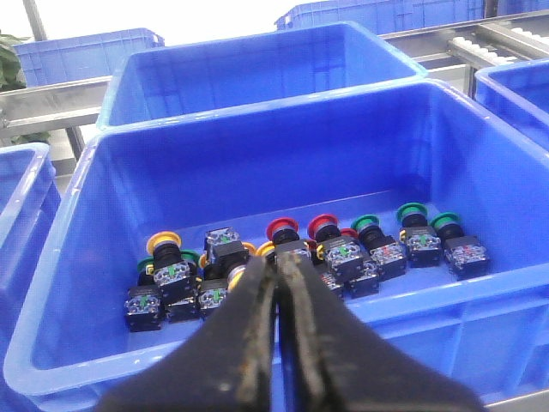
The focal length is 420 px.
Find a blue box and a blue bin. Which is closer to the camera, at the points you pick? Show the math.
Blue box: pixel (193, 79), depth ≈ 79.3 cm
Blue bin: pixel (29, 195), depth ≈ 40.7 cm
Compare the depths: 40.7 < 79.3
Closer: blue bin
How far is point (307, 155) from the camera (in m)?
0.548
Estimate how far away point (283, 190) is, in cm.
57.2
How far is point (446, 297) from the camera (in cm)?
25.9
